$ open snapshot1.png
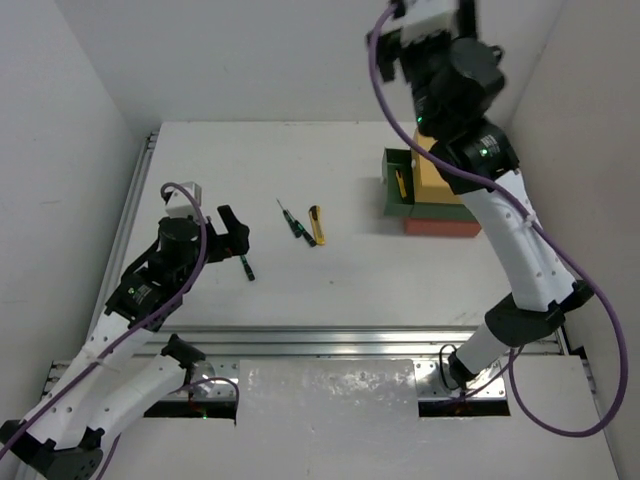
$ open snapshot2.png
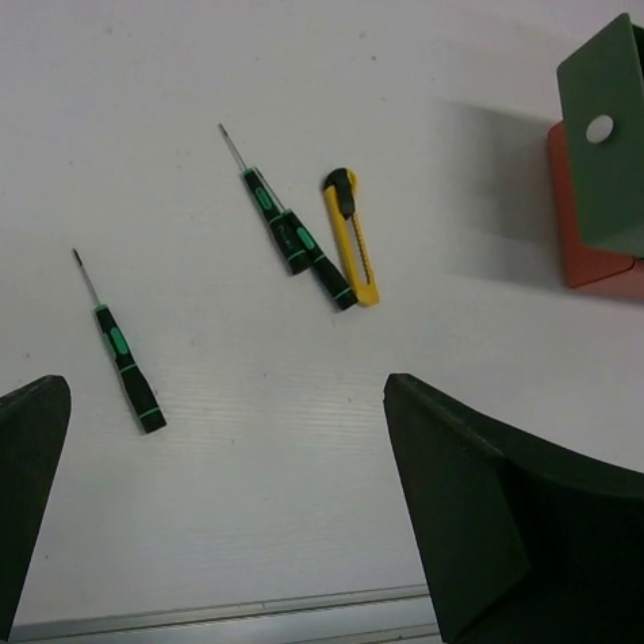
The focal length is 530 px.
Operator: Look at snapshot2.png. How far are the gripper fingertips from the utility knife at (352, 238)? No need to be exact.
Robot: 34 centimeters.
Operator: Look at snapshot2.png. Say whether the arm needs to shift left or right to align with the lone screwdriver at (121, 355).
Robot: Left.
